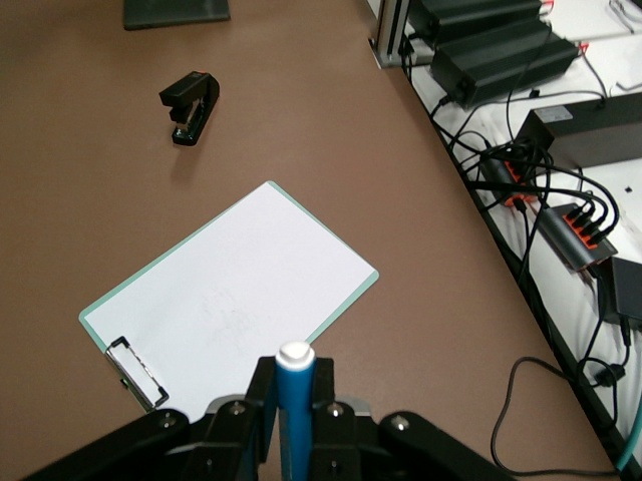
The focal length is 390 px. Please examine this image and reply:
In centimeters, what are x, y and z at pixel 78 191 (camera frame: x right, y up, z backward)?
(-35.7, 7.4, -56.1)

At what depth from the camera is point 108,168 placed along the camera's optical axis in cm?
58.6

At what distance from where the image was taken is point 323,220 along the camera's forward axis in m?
0.552

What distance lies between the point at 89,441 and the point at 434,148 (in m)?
0.605

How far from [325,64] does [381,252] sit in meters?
0.416

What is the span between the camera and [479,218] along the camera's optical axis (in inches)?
22.23

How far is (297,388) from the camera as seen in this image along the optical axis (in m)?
0.154

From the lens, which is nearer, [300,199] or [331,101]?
[300,199]

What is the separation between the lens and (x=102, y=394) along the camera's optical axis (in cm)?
42.2

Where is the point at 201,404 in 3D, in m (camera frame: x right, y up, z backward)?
(-0.133, -0.176, -0.418)

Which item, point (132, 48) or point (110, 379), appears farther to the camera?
point (132, 48)

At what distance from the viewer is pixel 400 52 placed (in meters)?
0.757

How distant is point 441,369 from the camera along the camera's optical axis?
45.1 centimetres

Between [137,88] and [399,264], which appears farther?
[137,88]

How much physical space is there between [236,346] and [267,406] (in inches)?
13.30

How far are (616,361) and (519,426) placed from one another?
161 mm

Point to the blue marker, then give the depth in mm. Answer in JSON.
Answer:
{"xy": [294, 409], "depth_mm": 159}

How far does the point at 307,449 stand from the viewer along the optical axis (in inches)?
6.62
